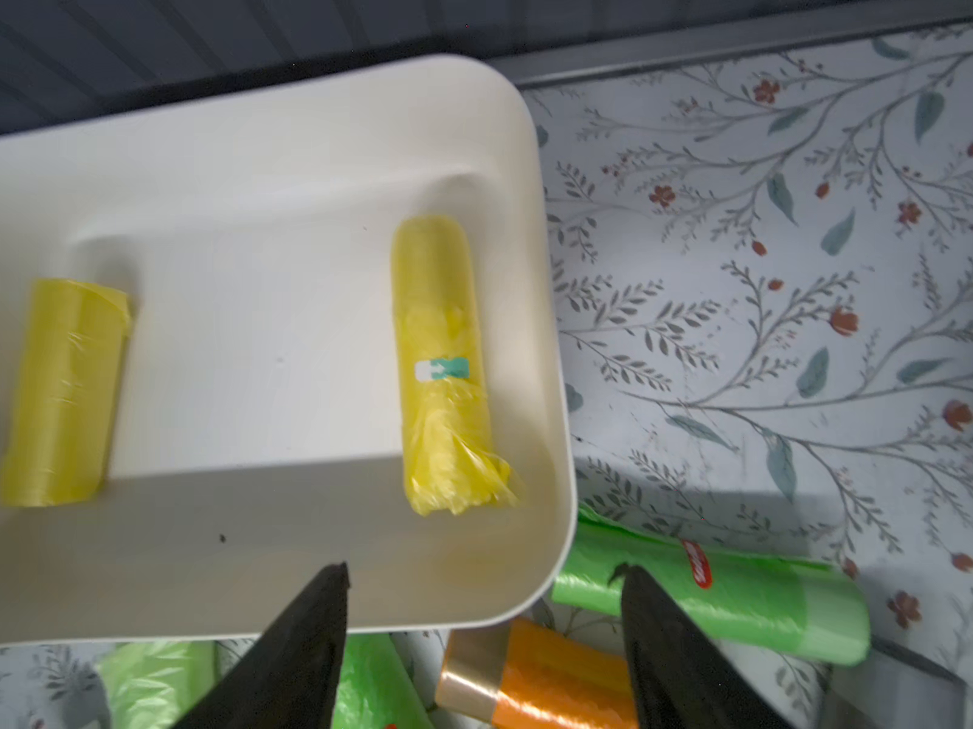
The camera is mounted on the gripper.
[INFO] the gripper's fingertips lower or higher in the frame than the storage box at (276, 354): lower
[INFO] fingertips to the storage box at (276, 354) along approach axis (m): 0.183
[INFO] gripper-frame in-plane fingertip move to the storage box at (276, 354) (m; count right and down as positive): (-0.143, 0.033)
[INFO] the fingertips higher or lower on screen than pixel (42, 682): higher
